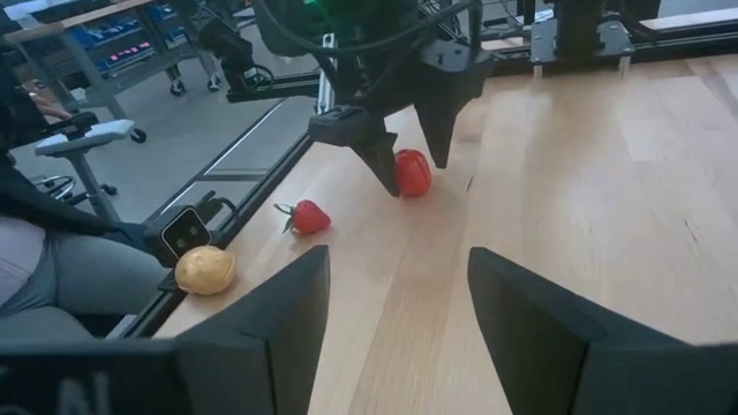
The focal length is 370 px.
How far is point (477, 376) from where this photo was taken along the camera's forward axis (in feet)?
0.74

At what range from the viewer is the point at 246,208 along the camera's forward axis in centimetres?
43.8

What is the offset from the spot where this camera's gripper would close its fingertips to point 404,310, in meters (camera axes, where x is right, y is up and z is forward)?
(0.017, -0.059, 0.168)

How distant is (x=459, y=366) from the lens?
0.23 m

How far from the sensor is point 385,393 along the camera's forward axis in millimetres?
231

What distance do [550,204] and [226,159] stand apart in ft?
9.67

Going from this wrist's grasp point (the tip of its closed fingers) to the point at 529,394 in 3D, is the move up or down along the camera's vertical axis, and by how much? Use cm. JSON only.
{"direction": "down", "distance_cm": 2.1}

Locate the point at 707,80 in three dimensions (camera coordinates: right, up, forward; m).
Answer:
(0.404, 0.150, 0.439)

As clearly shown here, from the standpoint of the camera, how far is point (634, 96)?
448 millimetres

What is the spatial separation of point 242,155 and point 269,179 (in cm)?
262.6

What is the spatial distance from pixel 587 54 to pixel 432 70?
0.37 meters

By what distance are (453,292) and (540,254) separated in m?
0.08

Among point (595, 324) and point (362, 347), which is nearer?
point (595, 324)

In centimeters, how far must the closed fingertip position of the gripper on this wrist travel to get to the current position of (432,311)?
17.5

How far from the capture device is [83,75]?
3333 mm

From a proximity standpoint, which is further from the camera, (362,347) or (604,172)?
(604,172)

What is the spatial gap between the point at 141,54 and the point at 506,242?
14.987 ft

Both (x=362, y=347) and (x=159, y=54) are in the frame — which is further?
(x=159, y=54)

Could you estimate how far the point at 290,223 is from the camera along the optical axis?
0.37 meters

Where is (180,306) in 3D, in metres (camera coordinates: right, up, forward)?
(-0.168, -0.090, 0.335)

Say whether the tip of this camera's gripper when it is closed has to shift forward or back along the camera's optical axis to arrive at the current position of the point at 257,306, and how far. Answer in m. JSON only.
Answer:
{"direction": "back", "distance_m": 0.043}

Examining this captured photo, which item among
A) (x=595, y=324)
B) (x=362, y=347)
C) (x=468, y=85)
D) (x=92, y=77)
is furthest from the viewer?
(x=92, y=77)

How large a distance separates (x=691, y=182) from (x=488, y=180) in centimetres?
16.6

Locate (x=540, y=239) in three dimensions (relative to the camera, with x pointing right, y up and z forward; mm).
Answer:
(140, -26, 302)

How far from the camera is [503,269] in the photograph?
0.09 meters

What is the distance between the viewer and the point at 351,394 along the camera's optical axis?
23.5 cm

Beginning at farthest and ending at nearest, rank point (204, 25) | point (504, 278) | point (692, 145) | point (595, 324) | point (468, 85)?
point (204, 25), point (692, 145), point (468, 85), point (504, 278), point (595, 324)
